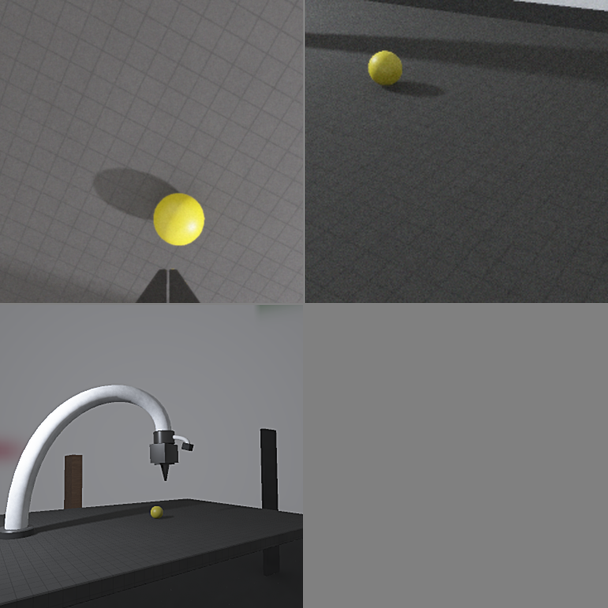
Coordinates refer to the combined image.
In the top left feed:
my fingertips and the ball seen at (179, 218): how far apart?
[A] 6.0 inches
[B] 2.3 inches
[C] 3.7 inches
[C] 3.7 inches
